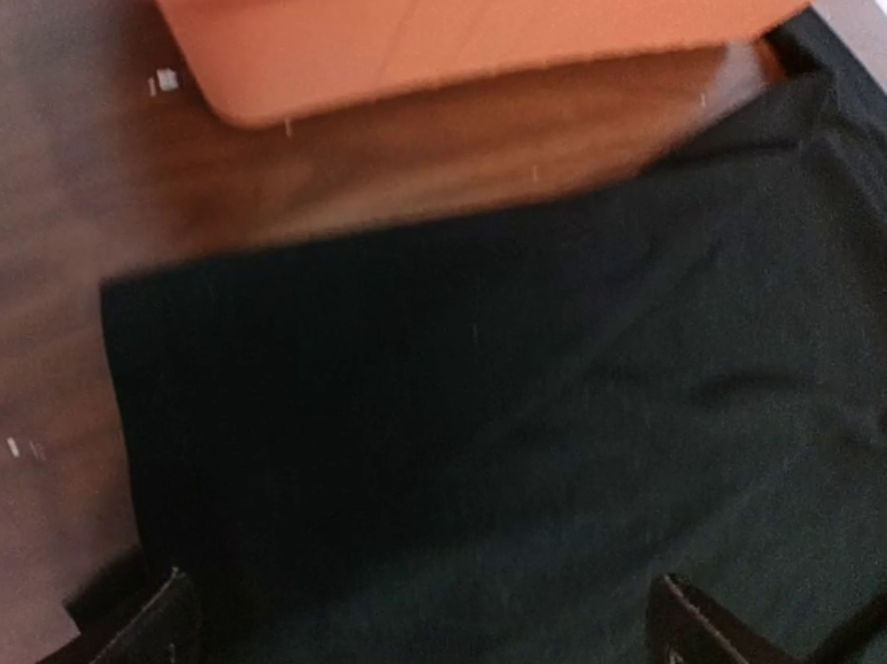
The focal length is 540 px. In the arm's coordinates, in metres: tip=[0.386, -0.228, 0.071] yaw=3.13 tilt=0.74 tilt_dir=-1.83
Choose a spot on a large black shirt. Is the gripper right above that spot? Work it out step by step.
Large black shirt: pixel (533, 460)
Going straight down, the gripper lands at: (378, 567)
Error right in the picture ≈ 0.049 m
Error up in the picture ≈ 0.033 m
Picture right, in the arm's axes = (cos(yaw), sin(yaw)) = (cos(3.13), sin(3.13)) = (-1.000, 0.012)
Picture up, in the arm's axes = (-sin(yaw), cos(yaw)) = (-0.012, -1.000)
Move = error right * picture right + error up * picture up = 0.049 * (-1.000, 0.012) + 0.033 * (-0.012, -1.000) = (-0.049, -0.032) m
New position = tip + move = (0.386, -0.228) + (-0.049, -0.032) = (0.337, -0.260) m
Distance to move = sqrt((-0.049)^2 + (-0.032)^2) = 0.059 m
Lined up (within 0.02 m)? 0.059 >= 0.02, so no
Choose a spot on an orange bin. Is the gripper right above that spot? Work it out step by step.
Orange bin: pixel (452, 24)
Going straight down, the gripper lands at: (378, 567)
Error right in the picture ≈ 0.010 m
Error up in the picture ≈ 0.155 m
Picture right, in the arm's axes = (cos(yaw), sin(yaw)) = (cos(3.13), sin(3.13)) = (-1.000, 0.012)
Picture up, in the arm's axes = (-sin(yaw), cos(yaw)) = (-0.012, -1.000)
Move = error right * picture right + error up * picture up = 0.010 * (-1.000, 0.012) + 0.155 * (-0.012, -1.000) = (-0.012, -0.155) m
New position = tip + move = (0.386, -0.228) + (-0.012, -0.155) = (0.374, -0.383) m
Distance to move = sqrt((-0.012)^2 + (-0.155)^2) = 0.155 m
Lined up (within 0.02 m)? 0.155 >= 0.02, so no
